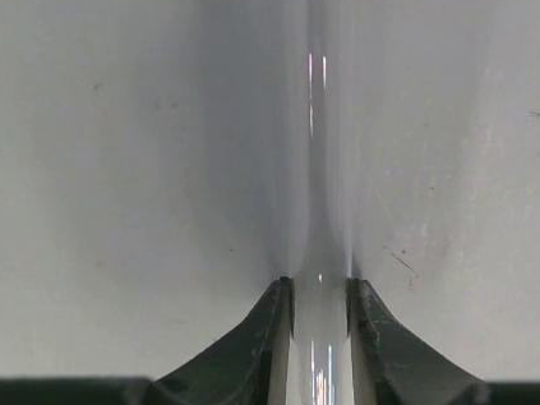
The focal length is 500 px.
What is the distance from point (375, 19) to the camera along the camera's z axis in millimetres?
119

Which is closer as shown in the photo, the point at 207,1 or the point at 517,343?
the point at 207,1

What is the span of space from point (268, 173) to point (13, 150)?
0.216ft

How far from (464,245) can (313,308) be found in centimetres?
4.9

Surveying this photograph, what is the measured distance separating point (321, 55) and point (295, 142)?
2.3 centimetres

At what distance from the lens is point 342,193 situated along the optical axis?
5.38 inches

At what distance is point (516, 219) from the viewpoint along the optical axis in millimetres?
137

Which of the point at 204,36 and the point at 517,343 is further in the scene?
the point at 517,343

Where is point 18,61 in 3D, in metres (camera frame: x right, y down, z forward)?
(-0.060, -0.033, 0.128)

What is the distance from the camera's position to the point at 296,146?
132 mm

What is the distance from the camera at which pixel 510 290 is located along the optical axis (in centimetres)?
14.6

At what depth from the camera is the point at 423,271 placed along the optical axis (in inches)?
5.70

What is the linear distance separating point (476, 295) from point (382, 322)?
60 mm

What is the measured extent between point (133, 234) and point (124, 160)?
0.022 meters

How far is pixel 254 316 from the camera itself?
11.2 centimetres

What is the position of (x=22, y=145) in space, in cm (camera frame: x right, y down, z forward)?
(-6.3, -1.4, 13.6)

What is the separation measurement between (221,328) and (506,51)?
0.113 metres

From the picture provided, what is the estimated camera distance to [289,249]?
0.474 feet

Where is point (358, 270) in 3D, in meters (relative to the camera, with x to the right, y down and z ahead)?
(0.026, 0.020, 0.146)

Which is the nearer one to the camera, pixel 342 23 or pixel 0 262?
pixel 342 23

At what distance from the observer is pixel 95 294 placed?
6.03 inches
